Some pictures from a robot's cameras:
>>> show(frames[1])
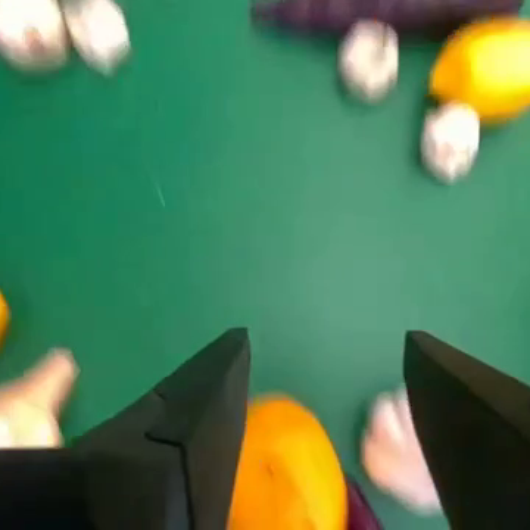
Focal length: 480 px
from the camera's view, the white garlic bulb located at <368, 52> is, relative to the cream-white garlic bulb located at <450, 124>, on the left.
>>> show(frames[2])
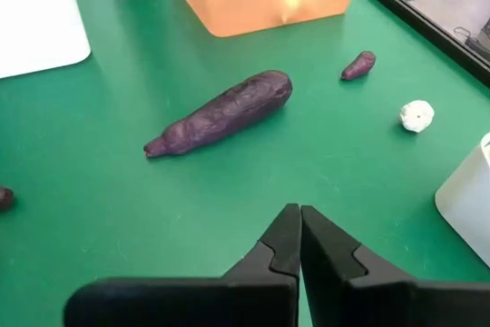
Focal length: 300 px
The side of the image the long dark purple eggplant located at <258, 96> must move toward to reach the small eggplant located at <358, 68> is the right.
